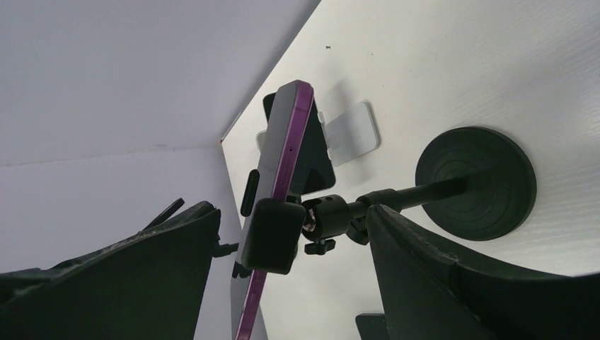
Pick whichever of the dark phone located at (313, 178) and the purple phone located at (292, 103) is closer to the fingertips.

The purple phone.

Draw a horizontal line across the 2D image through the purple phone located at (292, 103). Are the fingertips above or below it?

Below.

